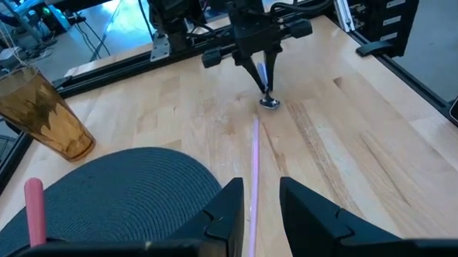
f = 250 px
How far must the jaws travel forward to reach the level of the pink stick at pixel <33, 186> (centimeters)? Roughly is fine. Looks like 14cm.
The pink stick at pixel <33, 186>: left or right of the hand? Easy: left.
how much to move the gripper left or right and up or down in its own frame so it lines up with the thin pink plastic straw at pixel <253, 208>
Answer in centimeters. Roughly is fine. Move the gripper 1cm right and 13cm down.
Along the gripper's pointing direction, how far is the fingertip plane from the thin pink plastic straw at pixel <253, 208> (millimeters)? Approximately 171mm.
